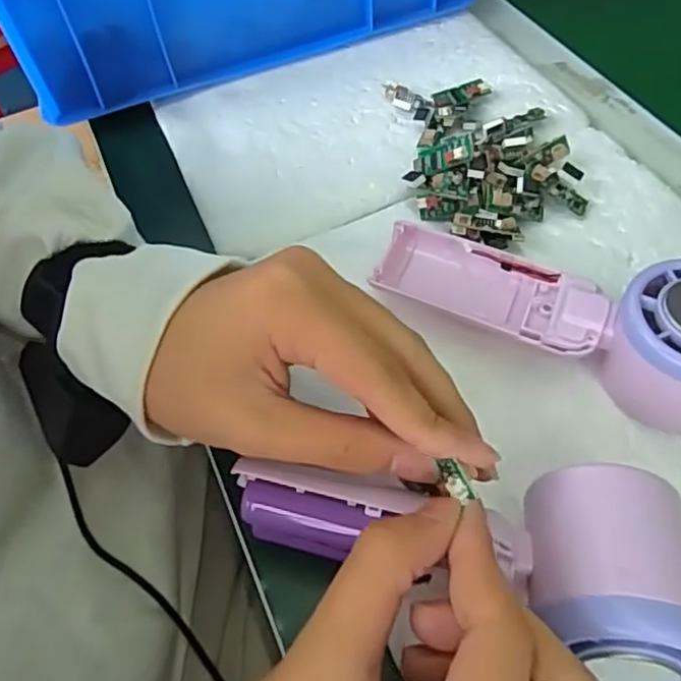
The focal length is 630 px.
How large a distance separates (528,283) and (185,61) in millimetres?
273

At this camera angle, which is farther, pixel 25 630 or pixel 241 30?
pixel 241 30

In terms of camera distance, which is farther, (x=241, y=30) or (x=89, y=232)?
(x=241, y=30)

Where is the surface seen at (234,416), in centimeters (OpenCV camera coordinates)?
(-3.7, 2.4, 22.8)

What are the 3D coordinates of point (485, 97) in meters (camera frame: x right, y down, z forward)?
(0.094, -0.160, 0.393)

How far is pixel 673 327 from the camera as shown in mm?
258

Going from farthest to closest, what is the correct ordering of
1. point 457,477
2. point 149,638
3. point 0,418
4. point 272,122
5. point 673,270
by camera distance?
point 272,122 > point 149,638 > point 0,418 > point 673,270 > point 457,477

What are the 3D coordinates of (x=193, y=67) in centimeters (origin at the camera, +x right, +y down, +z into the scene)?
(-10.3, -19.1, 41.1)

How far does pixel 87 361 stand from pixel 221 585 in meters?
0.20

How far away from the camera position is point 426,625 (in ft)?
0.68

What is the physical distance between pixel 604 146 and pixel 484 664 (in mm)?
308

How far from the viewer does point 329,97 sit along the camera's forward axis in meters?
0.41

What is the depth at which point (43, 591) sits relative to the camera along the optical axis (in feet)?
1.14

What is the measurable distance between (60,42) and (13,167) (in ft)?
0.37

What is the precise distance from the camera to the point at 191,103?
1.349 feet

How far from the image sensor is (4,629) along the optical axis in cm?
32.6

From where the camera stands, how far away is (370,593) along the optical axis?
0.653 ft

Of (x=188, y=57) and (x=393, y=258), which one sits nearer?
(x=393, y=258)

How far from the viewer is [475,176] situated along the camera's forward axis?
1.055ft

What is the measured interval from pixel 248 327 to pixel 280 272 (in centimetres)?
2.3

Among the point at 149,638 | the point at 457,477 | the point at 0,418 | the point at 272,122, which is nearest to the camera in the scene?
the point at 457,477

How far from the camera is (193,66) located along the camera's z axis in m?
0.41

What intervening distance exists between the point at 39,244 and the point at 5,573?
17.5 cm
